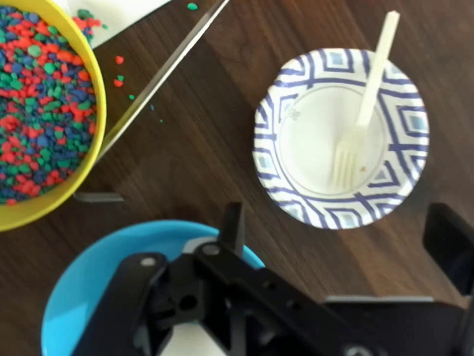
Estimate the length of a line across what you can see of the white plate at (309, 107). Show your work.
True size ≈ 15.2 cm
Edge pixels: (255, 134), (428, 143)
Size in pixels = √((428 − 255)² + (143 − 134)²) = 173 px
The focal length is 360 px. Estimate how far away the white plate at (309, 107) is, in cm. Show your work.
Depth = focal length × true size / size in pixels = 360 × 15.2 / 173 = 31.6 cm
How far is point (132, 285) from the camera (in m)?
0.099
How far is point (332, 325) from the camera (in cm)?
7.6
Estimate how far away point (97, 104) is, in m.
0.260
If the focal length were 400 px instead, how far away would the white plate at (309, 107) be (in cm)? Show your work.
Depth = focal length × true size / size in pixels = 400 × 15.2 / 173 = 35.1 cm
